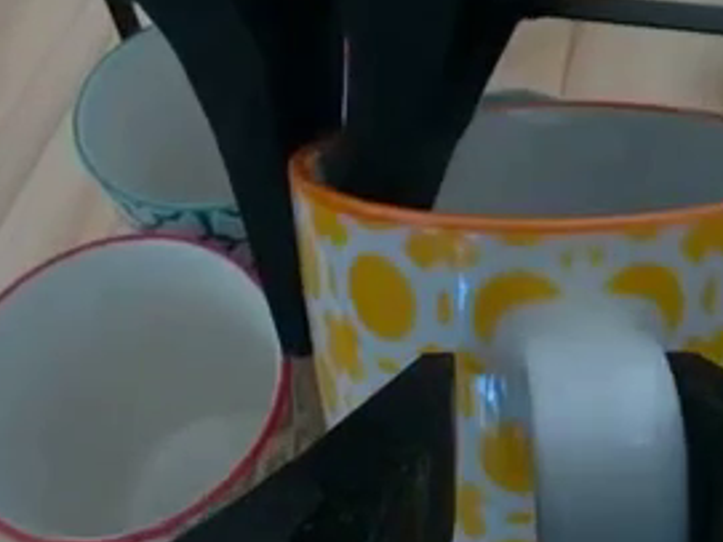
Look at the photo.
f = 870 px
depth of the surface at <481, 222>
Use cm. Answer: Looks like 11.0 cm.
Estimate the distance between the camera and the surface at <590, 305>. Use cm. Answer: 10.7 cm or so.
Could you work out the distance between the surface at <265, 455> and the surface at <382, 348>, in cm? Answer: Looks like 9.2 cm.
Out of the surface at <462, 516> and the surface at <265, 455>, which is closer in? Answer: The surface at <462, 516> is the nearer one.
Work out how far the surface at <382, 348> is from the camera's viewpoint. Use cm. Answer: Approximately 12.6 cm.
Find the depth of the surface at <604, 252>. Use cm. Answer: It's roughly 10.5 cm from the lens.
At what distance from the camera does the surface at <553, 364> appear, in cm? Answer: I'd say 9.8 cm.
